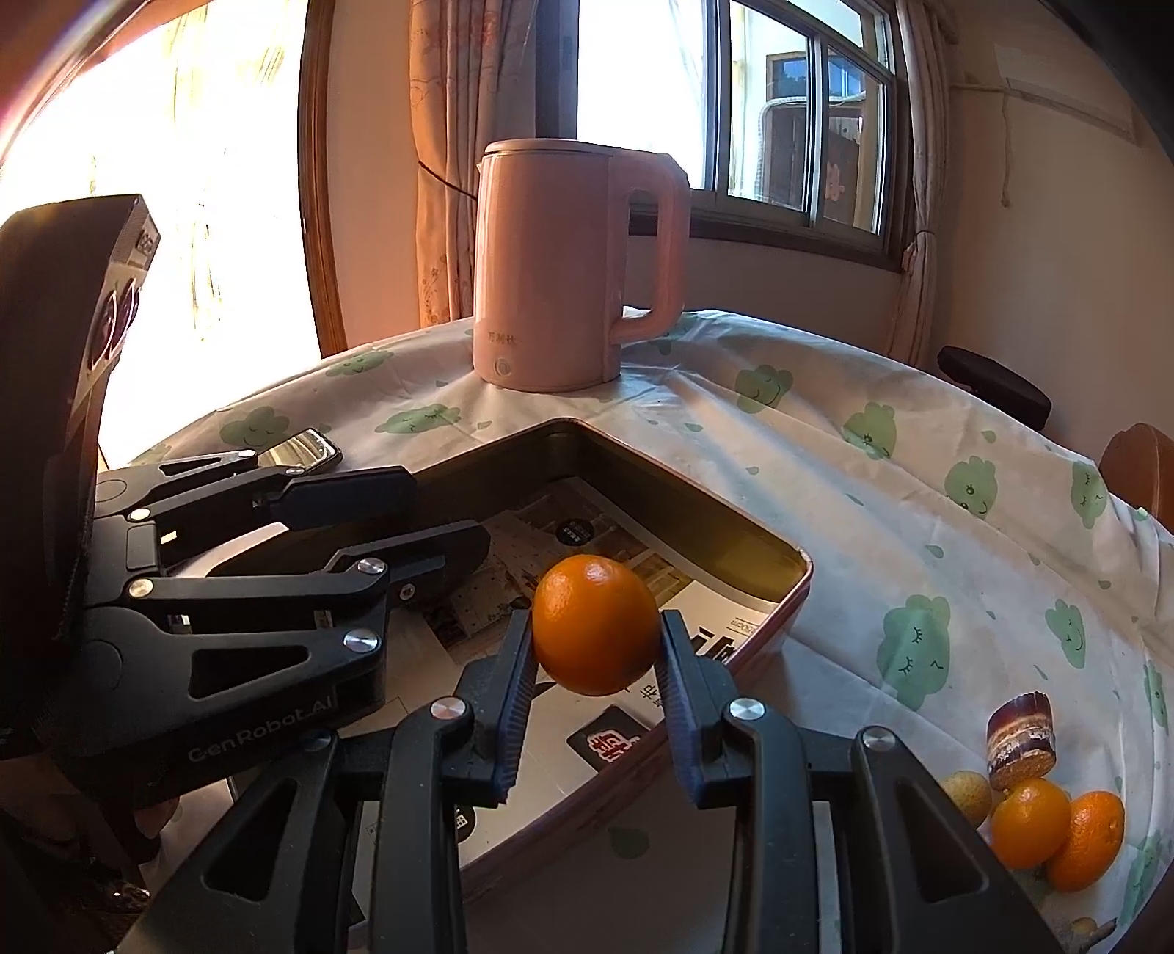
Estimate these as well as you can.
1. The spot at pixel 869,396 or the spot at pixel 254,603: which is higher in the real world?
Of the spot at pixel 869,396 and the spot at pixel 254,603, the spot at pixel 254,603 is higher.
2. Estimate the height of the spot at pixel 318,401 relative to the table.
Measured up from the table, the spot at pixel 318,401 is at 1.6 cm.
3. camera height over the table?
The camera is 15.2 cm above the table.
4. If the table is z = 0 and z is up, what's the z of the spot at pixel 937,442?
Measured up from the table, the spot at pixel 937,442 is at 2.8 cm.
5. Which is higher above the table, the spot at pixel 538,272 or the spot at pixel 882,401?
Of the spot at pixel 538,272 and the spot at pixel 882,401, the spot at pixel 538,272 is higher.
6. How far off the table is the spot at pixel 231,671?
Measured up from the table, the spot at pixel 231,671 is at 8.9 cm.
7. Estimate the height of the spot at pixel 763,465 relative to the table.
Measured up from the table, the spot at pixel 763,465 is at 0.0 cm.
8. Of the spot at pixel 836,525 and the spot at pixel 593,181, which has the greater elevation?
Of the spot at pixel 836,525 and the spot at pixel 593,181, the spot at pixel 593,181 is higher.
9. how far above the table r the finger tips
The tool tip's height over the table is 4.3 cm.
